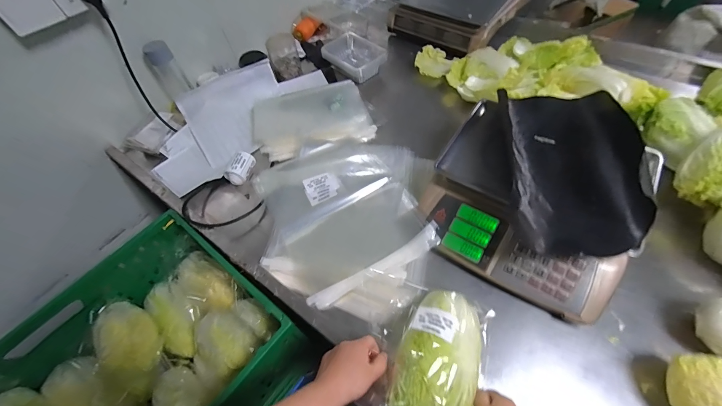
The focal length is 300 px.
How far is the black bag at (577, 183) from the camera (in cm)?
54.0
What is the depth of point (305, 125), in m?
0.746
